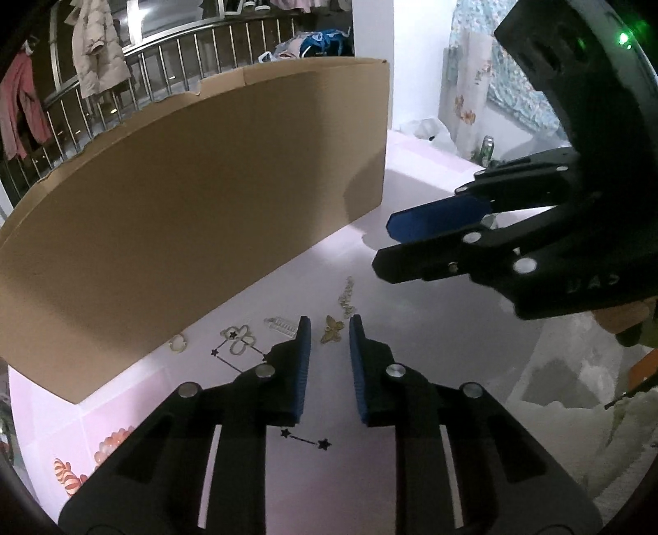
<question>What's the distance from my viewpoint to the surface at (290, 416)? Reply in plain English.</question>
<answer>It's 6.4 cm away.</answer>
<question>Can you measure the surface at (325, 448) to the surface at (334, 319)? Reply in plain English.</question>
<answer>approx 6.8 cm</answer>
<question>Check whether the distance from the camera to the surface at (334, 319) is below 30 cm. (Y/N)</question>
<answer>Y</answer>
